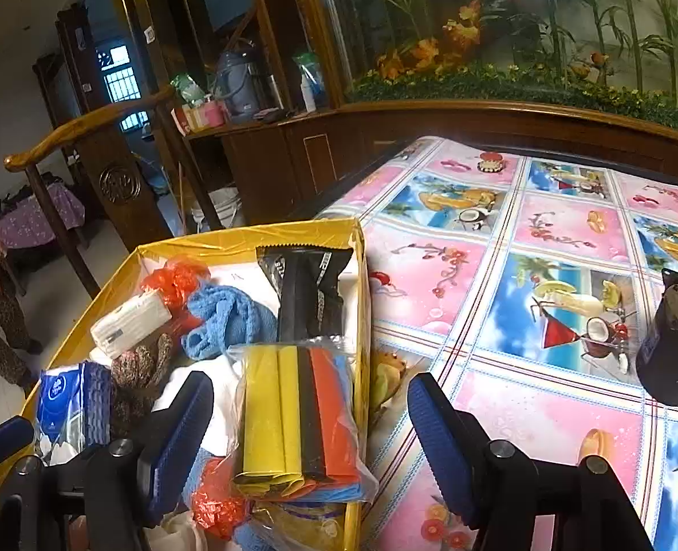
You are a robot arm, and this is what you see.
Input: Distance from camera to the point at 289,0 minus distance to the point at 562,247: what is it?
Output: Just about 0.964 meters.
